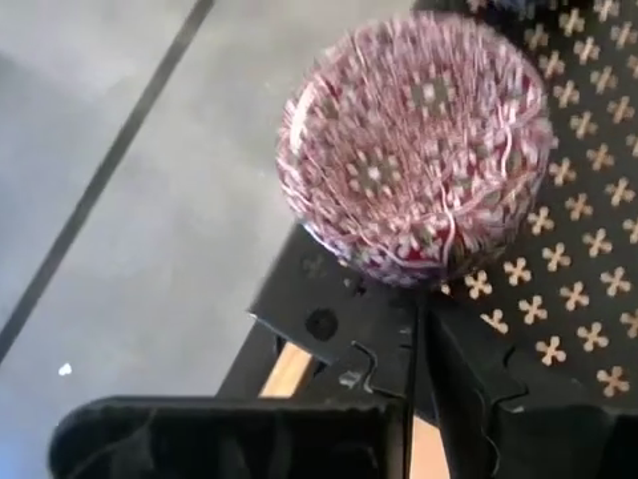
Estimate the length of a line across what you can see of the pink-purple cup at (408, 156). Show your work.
Physical span: about 5.0 cm
Edge pixels: (337, 257), (497, 33)
Span in pixels = sqrt((497 - 337)^2 + (257 - 33)^2) = 275 px
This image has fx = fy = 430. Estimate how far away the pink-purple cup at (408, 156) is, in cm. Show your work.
Distance from the camera = focal length * physical span / span in pixels = 430 * 5.0 / 275 = 7.8 cm
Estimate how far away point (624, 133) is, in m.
0.107
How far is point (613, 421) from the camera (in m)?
0.035
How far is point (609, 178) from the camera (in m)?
0.105
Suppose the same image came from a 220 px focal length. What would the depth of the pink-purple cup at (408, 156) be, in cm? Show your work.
Distance from the camera = focal length * physical span / span in pixels = 220 * 5.0 / 275 = 4.0 cm
